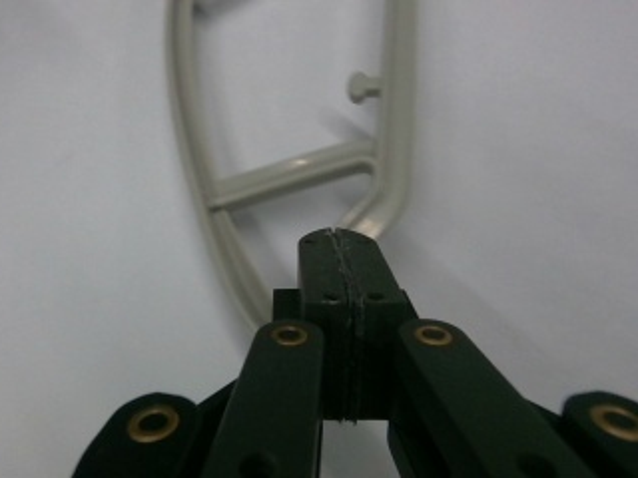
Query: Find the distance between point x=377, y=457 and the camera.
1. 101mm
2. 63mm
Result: 1
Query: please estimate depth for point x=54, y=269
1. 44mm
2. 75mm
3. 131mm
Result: 3
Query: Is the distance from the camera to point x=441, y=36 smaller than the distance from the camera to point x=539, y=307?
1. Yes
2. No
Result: 2
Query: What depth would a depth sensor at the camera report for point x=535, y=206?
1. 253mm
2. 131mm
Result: 2
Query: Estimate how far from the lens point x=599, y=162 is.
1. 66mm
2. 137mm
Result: 2
